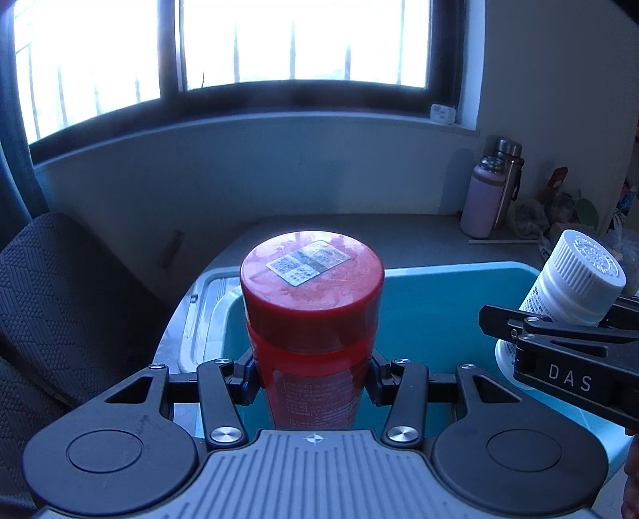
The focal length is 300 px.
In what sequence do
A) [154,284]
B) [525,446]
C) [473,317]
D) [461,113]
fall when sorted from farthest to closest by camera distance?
[154,284]
[461,113]
[473,317]
[525,446]

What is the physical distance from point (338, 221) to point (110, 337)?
2.112 feet

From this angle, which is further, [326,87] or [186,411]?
[326,87]

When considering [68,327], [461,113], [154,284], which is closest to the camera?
[68,327]

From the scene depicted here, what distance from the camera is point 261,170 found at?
0.641m

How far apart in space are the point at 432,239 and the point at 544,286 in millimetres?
546

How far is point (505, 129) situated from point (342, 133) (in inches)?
17.18

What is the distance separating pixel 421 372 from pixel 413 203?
0.697 m

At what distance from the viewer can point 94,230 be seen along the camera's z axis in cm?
67.0

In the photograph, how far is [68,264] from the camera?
1.818 feet

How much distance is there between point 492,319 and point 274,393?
0.117 m

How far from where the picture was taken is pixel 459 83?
609 mm

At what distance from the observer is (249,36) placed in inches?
23.10

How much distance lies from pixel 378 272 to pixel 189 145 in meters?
0.641

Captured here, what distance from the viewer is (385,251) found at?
60.0 centimetres

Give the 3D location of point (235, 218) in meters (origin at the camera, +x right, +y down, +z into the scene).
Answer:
(-0.198, -0.137, 0.707)

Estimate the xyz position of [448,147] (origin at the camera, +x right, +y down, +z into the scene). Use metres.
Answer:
(0.319, -0.309, 0.636)

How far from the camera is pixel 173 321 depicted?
439 mm

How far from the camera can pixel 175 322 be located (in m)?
0.436

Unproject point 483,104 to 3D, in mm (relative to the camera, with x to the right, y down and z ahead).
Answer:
(406, -416, 564)

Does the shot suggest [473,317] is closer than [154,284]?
Yes

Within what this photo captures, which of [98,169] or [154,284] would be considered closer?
[98,169]

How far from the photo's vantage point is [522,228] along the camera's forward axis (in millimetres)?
666
